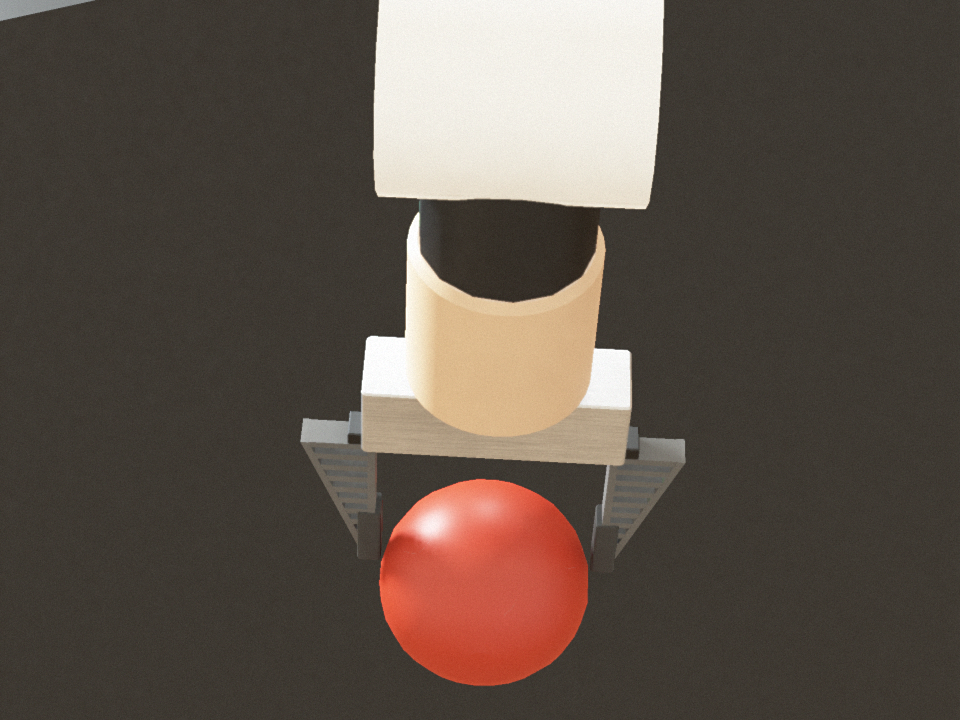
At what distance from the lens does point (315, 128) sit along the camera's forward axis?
116.7 centimetres

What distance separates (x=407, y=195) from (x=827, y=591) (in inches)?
42.57

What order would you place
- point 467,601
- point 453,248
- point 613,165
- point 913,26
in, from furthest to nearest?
1. point 913,26
2. point 467,601
3. point 453,248
4. point 613,165

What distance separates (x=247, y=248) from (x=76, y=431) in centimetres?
15.5

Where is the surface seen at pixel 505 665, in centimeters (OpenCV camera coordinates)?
(1.0, 11.7, 86.5)

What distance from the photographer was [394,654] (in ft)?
5.134

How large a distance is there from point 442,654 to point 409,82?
0.276 meters

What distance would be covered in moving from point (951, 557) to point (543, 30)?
3.834 ft

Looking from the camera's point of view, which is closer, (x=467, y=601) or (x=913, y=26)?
(x=467, y=601)

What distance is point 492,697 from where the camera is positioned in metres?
1.656

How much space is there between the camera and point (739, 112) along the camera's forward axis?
4.196 ft

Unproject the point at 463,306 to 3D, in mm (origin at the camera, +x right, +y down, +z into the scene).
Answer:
(-5, -18, 738)

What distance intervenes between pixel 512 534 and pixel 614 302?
52.4 cm

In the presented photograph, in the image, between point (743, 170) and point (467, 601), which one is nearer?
point (467, 601)

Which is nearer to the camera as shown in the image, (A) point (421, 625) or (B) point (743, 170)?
(A) point (421, 625)

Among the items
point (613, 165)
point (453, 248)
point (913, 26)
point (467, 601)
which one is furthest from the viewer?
point (913, 26)

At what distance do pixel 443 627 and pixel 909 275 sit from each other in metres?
0.687

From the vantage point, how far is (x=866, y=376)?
1.524m

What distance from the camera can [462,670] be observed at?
2.850 ft

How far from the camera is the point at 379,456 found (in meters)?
1.392

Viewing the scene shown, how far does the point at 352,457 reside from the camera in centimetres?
83.5

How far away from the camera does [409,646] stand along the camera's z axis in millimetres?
872

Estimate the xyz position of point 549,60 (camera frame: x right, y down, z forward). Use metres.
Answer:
(0.021, -0.088, 0.665)
